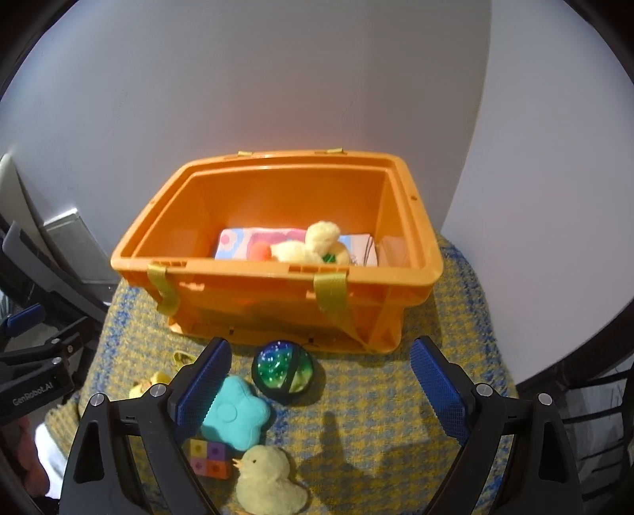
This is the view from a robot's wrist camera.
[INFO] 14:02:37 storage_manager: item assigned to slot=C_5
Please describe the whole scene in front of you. An open orange bin stands on a yellow and blue woven cloth near pale walls, holding a pale yellow plush and something patterned in pink and blue. In front of it are a shiny ball, a teal flower-shaped item, a multicoloured cube and a fluffy chick-like toy. My black gripper jaws with blue pads come in from either side.
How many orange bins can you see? I can see one orange bin.
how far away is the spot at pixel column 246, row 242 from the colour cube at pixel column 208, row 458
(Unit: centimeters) 29.0
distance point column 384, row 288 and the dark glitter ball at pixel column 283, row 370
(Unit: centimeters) 12.0
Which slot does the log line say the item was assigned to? The item was assigned to slot C_5.
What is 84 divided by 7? It's 12.
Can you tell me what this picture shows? It shows an orange plastic bin with a few soft items inside, standing on a patterned cloth with small toys in front of it and my gripper's two jaws reaching in.
